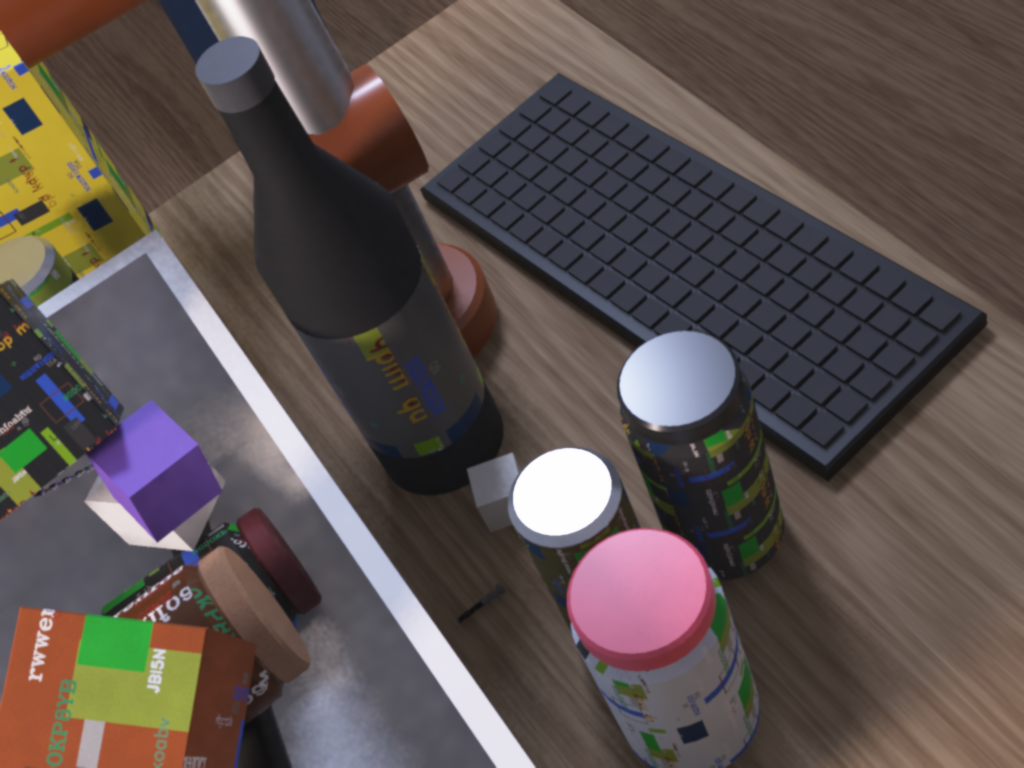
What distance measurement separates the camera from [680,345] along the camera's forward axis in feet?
2.220

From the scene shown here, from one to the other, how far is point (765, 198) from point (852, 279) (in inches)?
3.42

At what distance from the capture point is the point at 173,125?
2543 mm

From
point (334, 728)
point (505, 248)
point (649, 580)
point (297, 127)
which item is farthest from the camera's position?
point (505, 248)

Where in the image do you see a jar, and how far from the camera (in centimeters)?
(702, 449), 66.2 centimeters

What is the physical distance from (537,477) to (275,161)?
186mm

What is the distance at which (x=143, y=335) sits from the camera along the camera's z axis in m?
0.809

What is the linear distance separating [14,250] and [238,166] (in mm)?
236

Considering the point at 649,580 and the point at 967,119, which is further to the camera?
the point at 967,119

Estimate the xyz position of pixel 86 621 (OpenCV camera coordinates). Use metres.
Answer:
(-0.163, 0.091, 0.560)

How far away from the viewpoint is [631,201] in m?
0.914

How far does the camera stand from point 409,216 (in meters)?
0.826

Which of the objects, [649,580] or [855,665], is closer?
[649,580]

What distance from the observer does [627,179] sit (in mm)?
929

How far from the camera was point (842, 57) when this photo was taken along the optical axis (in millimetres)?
2188

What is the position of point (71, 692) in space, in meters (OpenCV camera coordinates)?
(-0.167, 0.117, 0.553)

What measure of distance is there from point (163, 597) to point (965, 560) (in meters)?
0.390

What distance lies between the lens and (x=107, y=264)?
0.780m
